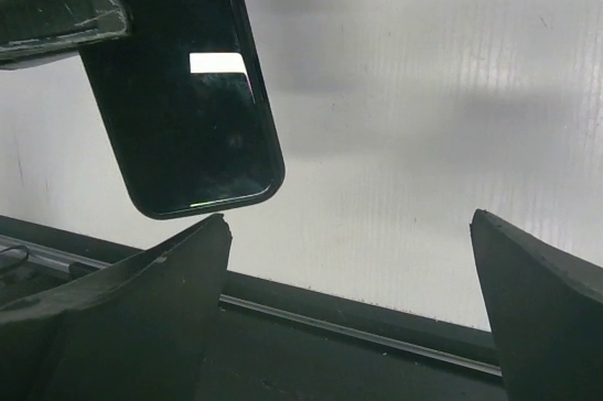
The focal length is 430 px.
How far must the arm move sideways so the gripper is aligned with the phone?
74 mm to the left

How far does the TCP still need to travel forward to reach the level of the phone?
63 mm

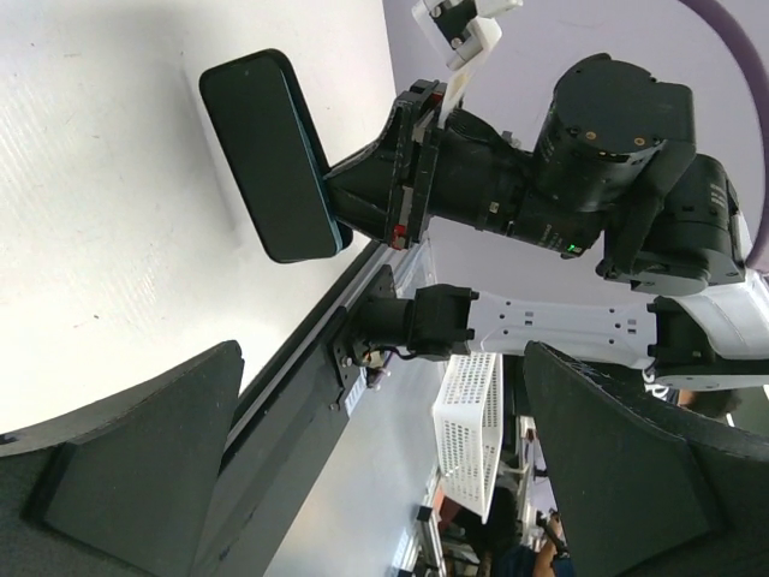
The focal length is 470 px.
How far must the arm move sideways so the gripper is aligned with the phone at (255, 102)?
87 mm to the left

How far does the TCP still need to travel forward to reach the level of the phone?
215 mm

